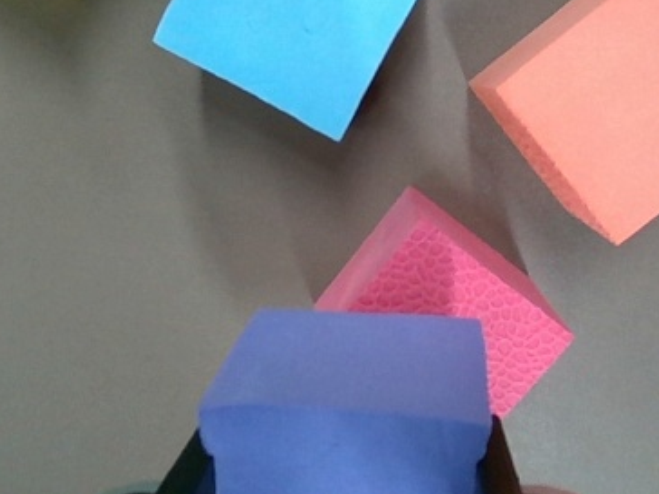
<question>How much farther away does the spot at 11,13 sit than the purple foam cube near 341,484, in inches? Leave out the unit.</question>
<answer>4.6</answer>
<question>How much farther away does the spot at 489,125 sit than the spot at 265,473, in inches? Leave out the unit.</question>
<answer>4.5</answer>
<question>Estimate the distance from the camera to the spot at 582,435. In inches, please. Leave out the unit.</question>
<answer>11.0</answer>
